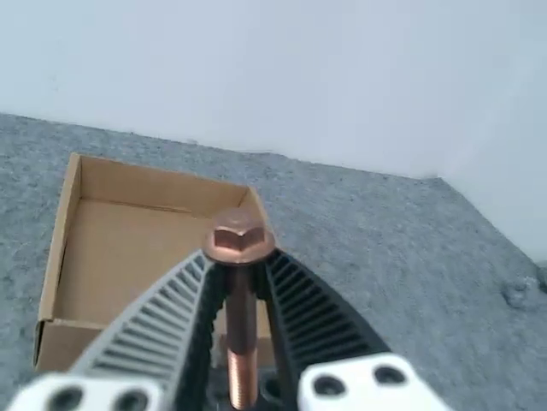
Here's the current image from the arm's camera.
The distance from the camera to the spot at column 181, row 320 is 91 mm.
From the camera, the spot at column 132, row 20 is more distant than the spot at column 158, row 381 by 373 mm.
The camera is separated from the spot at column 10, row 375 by 243 mm.
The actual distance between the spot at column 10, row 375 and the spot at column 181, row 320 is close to 225 mm.
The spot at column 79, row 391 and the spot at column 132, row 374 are 10 mm apart.
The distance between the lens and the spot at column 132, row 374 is 76 mm.
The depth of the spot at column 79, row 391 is 70 mm.
